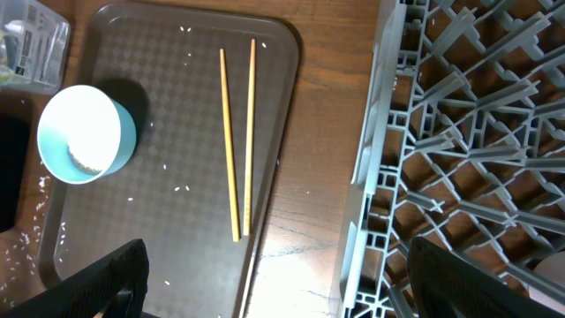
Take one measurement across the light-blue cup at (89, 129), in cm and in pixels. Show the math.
Physical size ≈ 12.5 cm
Edges: (39, 150), (129, 114)
Size in pixels = √((129 - 39)² + (150 - 114)²) = 97 px
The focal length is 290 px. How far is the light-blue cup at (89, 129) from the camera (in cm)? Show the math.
Distance from the camera = focal length × physical size / size in pixels = 290 × 12.5 / 97 = 37.4 cm
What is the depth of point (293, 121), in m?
0.347
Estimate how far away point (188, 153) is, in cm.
36.6
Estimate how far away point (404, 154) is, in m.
0.312
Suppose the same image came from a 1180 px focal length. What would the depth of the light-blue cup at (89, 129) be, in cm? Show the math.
Distance from the camera = focal length × physical size / size in pixels = 1180 × 12.5 / 97 = 152.1 cm
